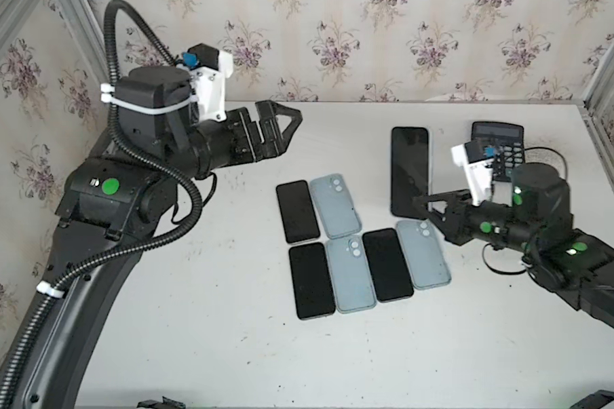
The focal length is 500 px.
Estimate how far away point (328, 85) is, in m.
1.243
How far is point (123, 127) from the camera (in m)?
0.470
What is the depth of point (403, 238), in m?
0.992
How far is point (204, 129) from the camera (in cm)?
55.5
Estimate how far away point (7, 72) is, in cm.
85.8
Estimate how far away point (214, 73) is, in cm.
58.1
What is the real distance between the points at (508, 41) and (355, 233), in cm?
59.1
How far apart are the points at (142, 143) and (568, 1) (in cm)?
98.6
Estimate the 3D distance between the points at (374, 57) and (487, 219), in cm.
62.5
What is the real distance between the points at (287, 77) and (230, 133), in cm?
68.2
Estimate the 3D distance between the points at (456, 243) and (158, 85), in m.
0.440
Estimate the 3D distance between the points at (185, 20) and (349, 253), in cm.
64.1
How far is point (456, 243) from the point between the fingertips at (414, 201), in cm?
11.2
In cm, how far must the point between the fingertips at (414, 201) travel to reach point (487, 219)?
12.9
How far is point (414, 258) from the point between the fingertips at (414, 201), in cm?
21.8
